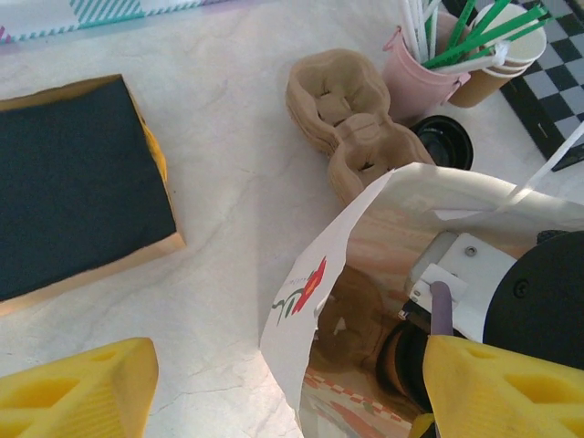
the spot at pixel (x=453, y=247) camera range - 8 in.
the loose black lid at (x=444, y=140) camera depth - 18 in.
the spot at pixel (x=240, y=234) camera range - 17 in.
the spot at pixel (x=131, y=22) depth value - 20 in.
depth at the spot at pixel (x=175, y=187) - 17 in.
